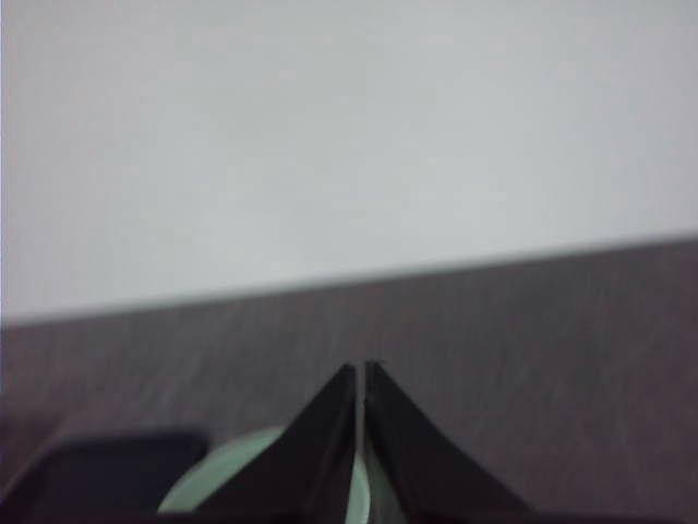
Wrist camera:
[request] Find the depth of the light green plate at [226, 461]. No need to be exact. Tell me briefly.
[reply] The depth is 355 mm.
